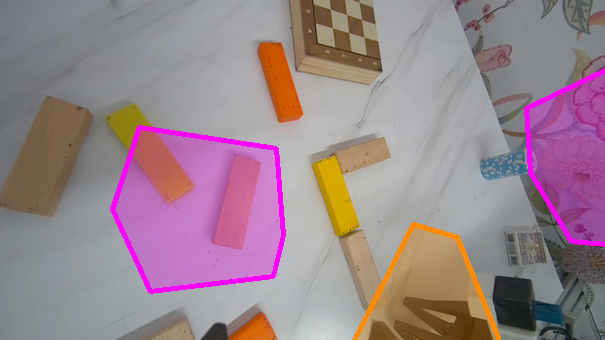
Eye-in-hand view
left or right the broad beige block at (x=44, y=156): left
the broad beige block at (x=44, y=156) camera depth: 19.2 centimetres
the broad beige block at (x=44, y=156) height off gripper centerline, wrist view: 3.0 centimetres up
